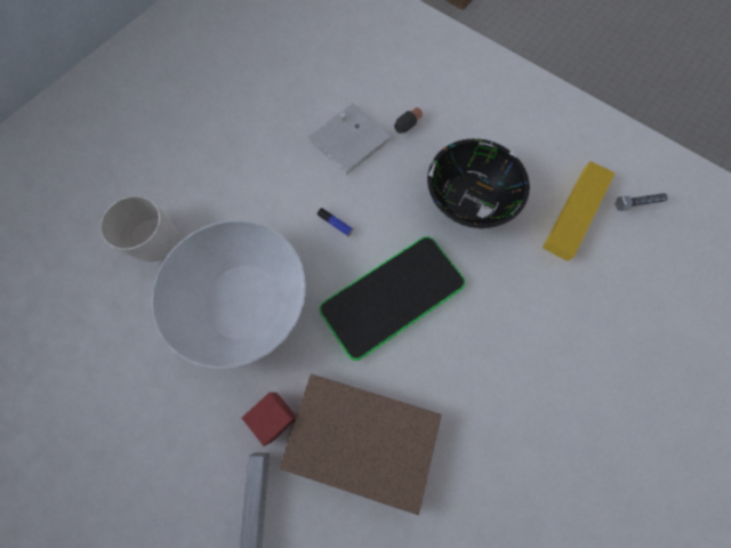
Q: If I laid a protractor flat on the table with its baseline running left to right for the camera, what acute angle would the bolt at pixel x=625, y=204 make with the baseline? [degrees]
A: about 9°
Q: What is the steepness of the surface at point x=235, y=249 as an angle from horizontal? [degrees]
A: about 46°
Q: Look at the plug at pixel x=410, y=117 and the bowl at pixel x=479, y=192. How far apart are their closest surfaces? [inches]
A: about 2.4 in
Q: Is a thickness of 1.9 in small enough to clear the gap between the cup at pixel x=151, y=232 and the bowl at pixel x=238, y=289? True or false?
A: false
